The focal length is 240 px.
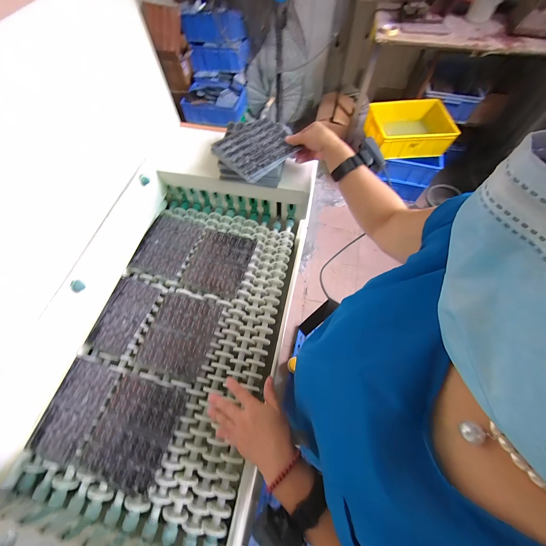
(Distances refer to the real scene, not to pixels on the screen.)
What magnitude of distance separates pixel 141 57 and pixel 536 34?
71.80 inches

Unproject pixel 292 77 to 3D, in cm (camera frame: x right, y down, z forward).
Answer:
(14.6, -148.7, 186.0)

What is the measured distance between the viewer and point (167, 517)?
1.352ft

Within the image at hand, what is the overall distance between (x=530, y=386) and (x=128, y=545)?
0.596m

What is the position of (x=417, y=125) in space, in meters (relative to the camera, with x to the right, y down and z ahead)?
(0.986, -1.009, 1.668)

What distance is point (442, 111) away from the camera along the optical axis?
1.523m

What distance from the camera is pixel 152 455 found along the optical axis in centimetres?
44.5

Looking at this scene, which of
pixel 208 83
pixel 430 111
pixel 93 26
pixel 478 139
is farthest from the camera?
pixel 208 83

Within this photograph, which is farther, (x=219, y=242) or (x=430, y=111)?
(x=430, y=111)

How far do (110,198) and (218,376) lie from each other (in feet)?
1.860

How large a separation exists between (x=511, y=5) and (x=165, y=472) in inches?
103.31

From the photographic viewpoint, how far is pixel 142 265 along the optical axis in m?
0.629

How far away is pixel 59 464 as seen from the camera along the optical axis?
44.4cm

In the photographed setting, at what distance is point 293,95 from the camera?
2055mm

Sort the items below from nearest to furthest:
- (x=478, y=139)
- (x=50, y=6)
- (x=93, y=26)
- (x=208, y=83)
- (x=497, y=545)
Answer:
(x=497, y=545) < (x=50, y=6) < (x=93, y=26) < (x=478, y=139) < (x=208, y=83)

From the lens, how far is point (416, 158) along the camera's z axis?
1636 millimetres

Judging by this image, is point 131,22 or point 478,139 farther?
point 478,139

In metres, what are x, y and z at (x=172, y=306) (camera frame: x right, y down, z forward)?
(-0.234, 0.078, 0.569)

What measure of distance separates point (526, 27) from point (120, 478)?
7.311 ft

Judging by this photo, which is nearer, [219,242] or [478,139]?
[219,242]

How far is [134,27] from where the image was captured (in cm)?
53.1

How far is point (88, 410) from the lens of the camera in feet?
1.573

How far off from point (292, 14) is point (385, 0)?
0.804 meters
